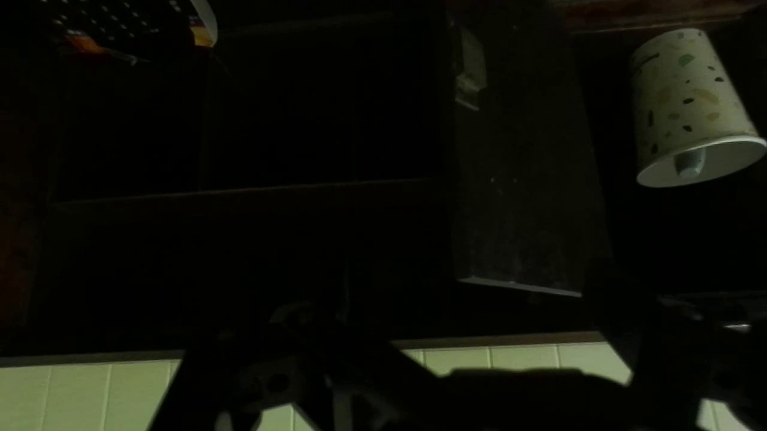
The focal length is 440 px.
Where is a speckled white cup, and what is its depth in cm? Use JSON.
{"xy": [698, 141], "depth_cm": 31.6}
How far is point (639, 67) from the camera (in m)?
0.373
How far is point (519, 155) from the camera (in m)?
0.238
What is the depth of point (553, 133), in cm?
27.1
